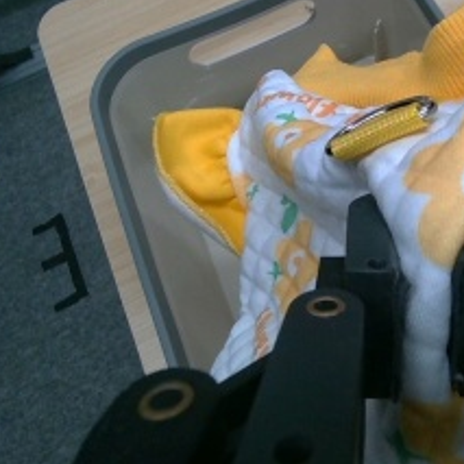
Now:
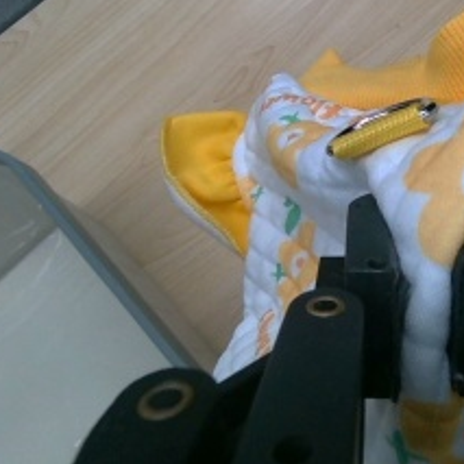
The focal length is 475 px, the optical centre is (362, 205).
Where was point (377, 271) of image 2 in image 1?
on the gripper
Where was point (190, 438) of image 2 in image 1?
on the gripper
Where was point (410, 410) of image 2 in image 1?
moved
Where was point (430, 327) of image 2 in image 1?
moved
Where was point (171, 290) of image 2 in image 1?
hidden
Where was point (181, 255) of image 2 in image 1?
out of view
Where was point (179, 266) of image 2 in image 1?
hidden
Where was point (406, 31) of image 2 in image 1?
out of view
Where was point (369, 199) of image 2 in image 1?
moved
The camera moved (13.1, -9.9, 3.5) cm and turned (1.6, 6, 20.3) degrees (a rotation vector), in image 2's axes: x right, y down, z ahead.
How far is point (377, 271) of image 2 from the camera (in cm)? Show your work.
Same point in image 1: it moves with the camera, so can't triangulate
Depth by eye ≈ 7.8 cm
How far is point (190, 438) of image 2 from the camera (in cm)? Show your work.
Same point in image 1: it moves with the camera, so can't triangulate
Depth by eye ≈ 5.0 cm
